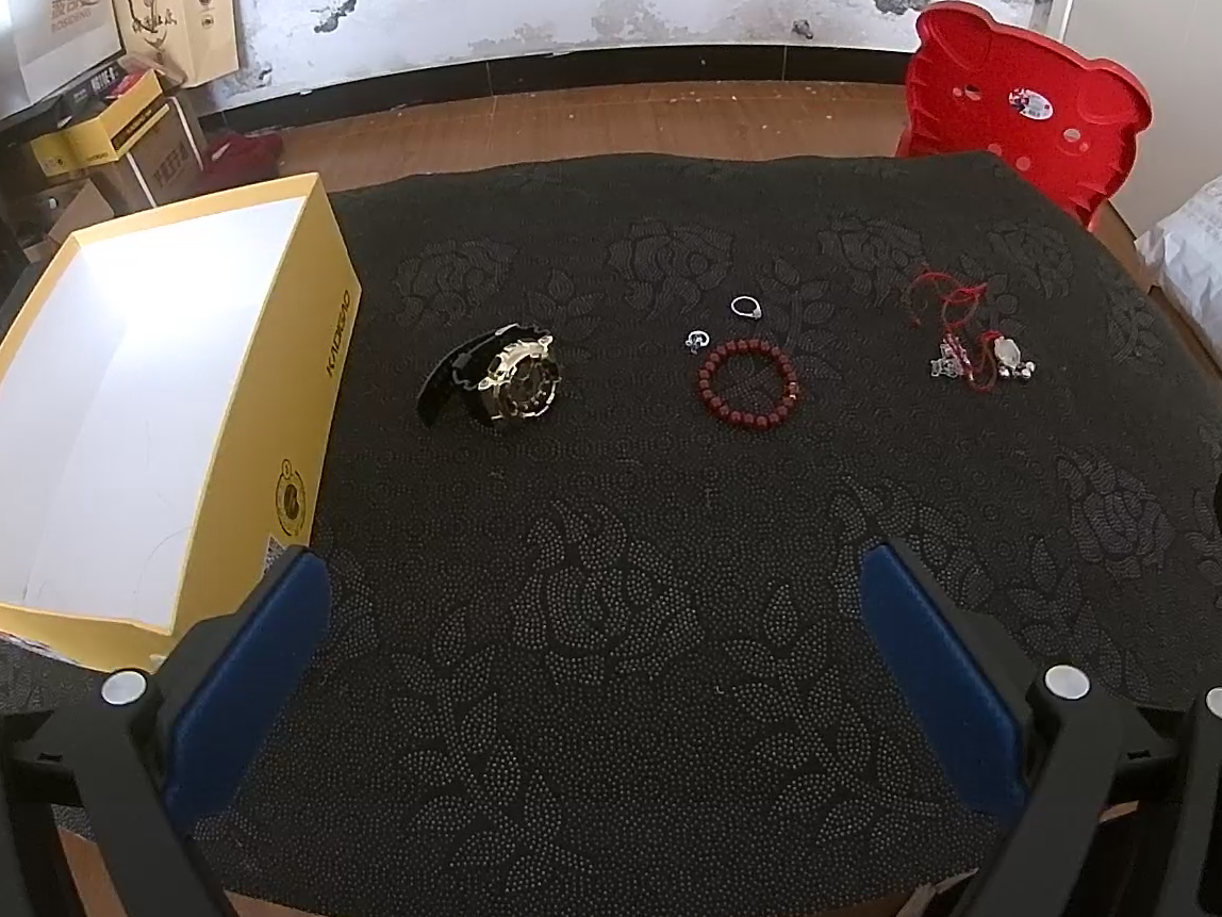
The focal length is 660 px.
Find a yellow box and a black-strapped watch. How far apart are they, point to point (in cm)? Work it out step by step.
Yellow box: at (139, 445), depth ≈ 39.0 cm
Black-strapped watch: at (507, 374), depth ≈ 36.3 cm
Gap across the image ≈ 28.5 cm
Depth gap = 39.0 - 36.3 = 2.7 cm
Distance = √(gap across the image² + depth gap²) = √(28.5² + 2.7²) = 28.6 cm
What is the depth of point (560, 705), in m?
0.281
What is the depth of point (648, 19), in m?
1.525
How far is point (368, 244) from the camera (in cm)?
52.3
